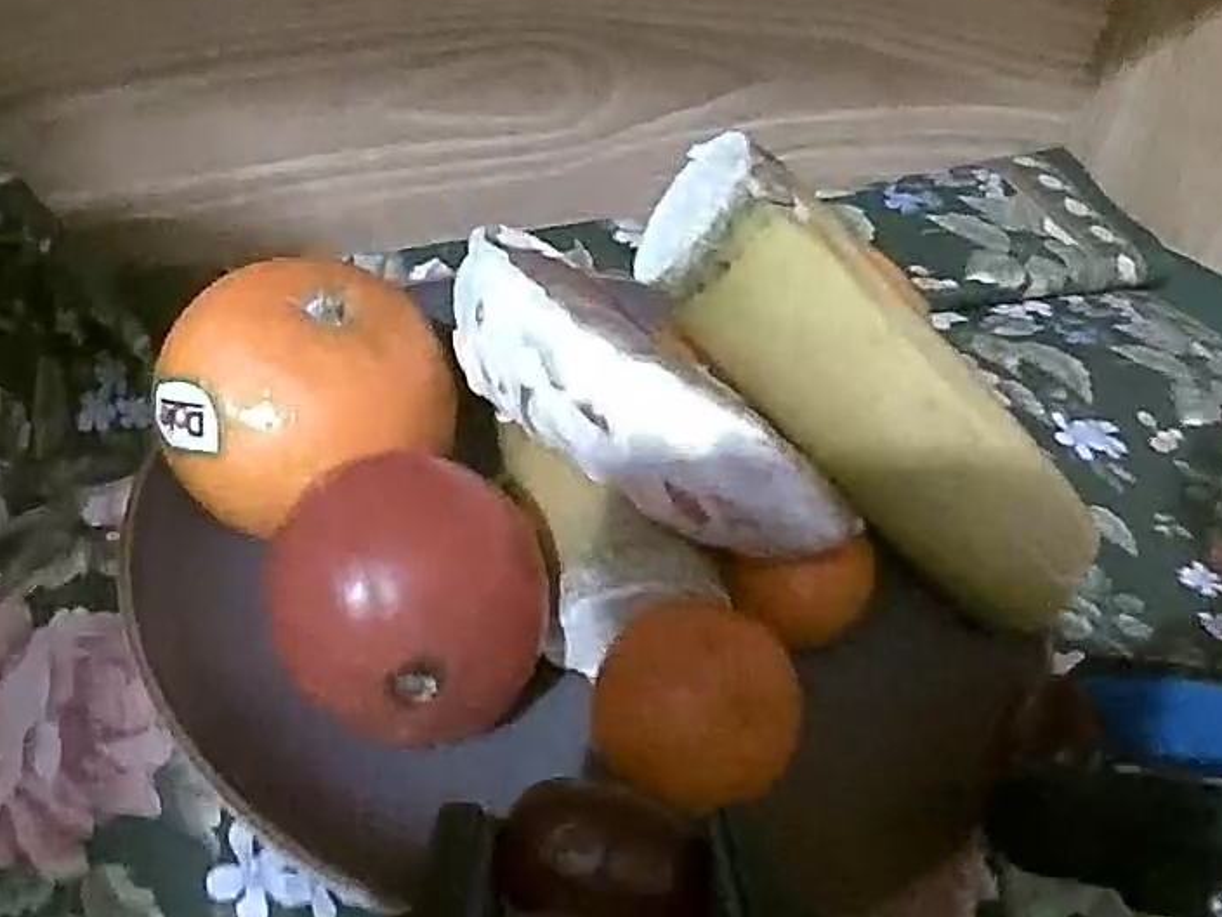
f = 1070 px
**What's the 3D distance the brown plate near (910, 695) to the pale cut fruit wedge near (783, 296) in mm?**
It's about 90 mm.

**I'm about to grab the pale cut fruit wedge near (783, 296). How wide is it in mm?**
Around 33 mm across.

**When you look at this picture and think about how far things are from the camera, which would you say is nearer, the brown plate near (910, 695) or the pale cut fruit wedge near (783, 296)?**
The pale cut fruit wedge is nearer the lens.

